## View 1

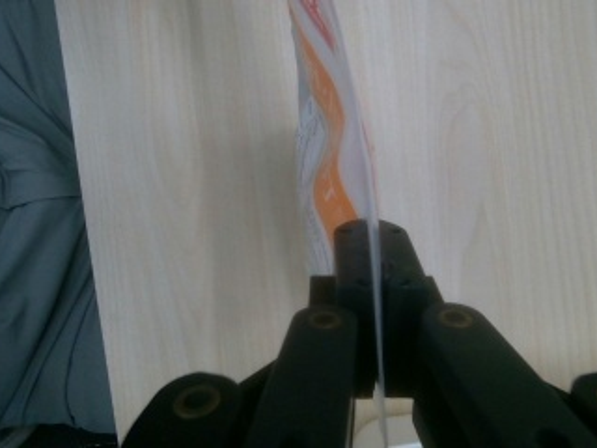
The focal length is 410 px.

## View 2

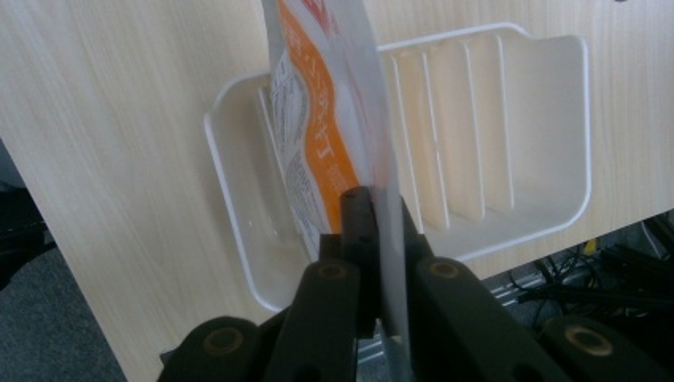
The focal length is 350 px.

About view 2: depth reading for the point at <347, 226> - 9 centimetres
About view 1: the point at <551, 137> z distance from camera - 27 centimetres
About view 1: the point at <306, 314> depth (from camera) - 7 centimetres
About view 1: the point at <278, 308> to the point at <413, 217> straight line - 11 centimetres
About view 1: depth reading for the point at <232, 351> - 27 centimetres
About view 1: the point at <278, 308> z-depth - 27 centimetres
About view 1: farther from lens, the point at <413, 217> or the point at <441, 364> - the point at <413, 217>
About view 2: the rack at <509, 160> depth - 25 centimetres
